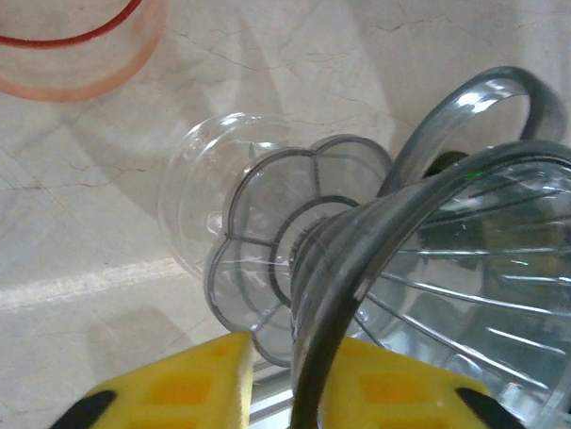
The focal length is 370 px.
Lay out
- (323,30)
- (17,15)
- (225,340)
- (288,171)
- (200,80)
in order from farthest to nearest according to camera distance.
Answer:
1. (323,30)
2. (200,80)
3. (17,15)
4. (288,171)
5. (225,340)

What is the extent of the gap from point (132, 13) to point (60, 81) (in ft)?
0.16

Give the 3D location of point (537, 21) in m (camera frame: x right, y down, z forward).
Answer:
(0.223, -0.171, 0.325)

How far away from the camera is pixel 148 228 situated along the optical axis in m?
0.21

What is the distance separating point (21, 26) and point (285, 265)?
159mm

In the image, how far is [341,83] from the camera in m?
0.25

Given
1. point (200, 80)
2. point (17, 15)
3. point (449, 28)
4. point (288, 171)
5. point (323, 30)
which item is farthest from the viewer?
point (449, 28)

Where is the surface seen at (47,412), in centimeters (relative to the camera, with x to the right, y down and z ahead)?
(-13.9, 11.5, 21.3)

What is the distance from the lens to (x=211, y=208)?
228mm

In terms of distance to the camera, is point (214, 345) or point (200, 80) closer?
point (214, 345)

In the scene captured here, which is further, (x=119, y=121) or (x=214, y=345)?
(x=119, y=121)

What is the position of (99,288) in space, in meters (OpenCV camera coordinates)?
(-0.106, 0.042, 0.209)

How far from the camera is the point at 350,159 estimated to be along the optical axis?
0.471 feet

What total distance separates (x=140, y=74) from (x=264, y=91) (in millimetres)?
71

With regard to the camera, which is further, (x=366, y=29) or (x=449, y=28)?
(x=449, y=28)

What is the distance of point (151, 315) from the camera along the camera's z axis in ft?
0.75

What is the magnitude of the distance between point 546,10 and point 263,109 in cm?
29.0

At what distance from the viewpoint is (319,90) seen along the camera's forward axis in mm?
242

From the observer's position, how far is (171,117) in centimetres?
20.3

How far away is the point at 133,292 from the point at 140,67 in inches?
5.01

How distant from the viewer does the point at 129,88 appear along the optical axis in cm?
19.0

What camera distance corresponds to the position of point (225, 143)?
222mm

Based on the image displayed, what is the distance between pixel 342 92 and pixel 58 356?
238 mm
